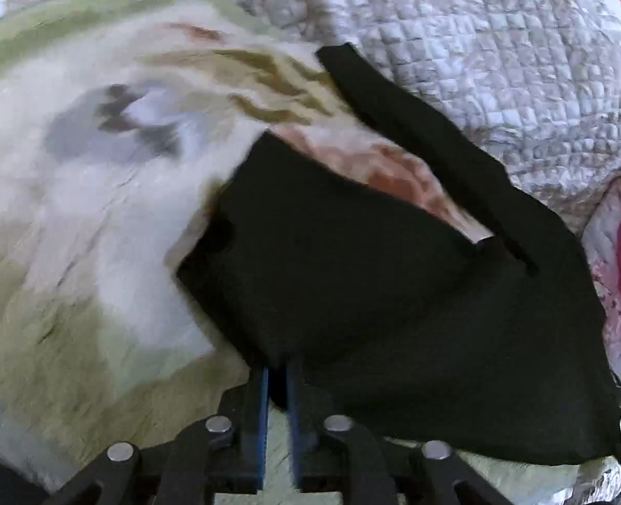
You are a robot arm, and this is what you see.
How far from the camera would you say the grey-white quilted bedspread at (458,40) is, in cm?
37.3 cm.

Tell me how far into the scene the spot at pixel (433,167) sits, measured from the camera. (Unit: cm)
31.3 cm.

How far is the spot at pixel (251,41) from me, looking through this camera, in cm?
24.2 cm.

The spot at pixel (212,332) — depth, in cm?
11.9 cm.

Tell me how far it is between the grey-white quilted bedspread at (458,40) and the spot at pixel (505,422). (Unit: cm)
49.8 cm.

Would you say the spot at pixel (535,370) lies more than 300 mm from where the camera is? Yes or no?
No.

